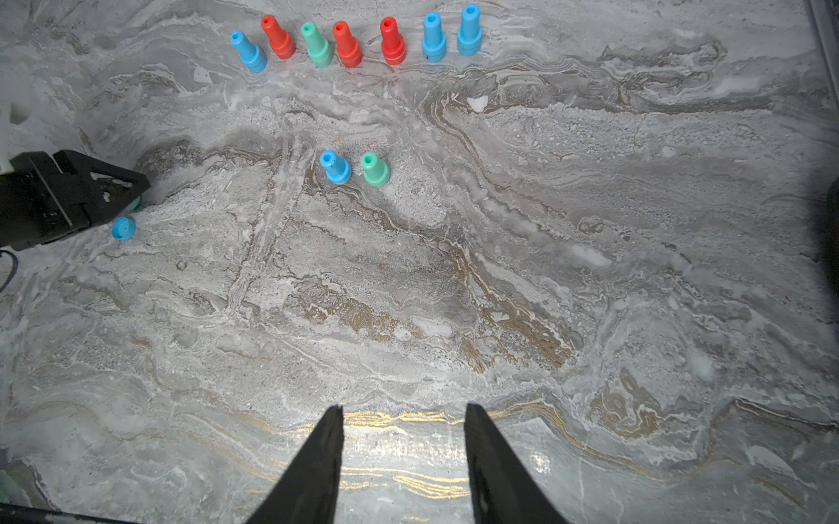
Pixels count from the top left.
<question>Relative to the point where the closed fingertips meet, find the position of the blue stamp along the camera axes x right, y down, z forward. Give the answer in mm.</question>
<answer>[-71, -134, 199]</answer>
